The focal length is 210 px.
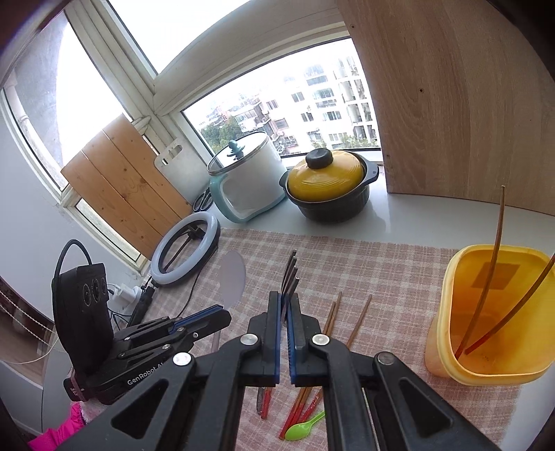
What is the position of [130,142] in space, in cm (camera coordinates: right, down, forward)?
(-46.5, -30.8, 48.9)

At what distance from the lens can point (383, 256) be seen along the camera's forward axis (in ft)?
1.03

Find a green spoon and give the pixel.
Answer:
(304, 428)

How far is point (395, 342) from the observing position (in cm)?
22.8

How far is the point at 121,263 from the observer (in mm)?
533

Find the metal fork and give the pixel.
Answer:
[290, 274]

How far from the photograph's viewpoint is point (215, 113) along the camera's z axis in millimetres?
565

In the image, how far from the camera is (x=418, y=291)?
0.25m

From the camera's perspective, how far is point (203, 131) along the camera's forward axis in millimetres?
647

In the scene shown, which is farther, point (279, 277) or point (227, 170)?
point (227, 170)

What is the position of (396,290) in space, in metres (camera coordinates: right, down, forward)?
(0.170, 0.071, 0.272)

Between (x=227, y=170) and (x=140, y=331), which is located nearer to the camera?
(x=140, y=331)

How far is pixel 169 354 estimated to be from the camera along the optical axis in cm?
12.6

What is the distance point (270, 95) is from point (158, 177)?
0.43 metres

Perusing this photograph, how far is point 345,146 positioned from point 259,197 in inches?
10.43

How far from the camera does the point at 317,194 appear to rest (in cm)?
35.1

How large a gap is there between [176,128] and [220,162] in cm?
32.7

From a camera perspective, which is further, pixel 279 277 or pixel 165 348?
pixel 279 277

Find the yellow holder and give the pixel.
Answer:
(486,368)
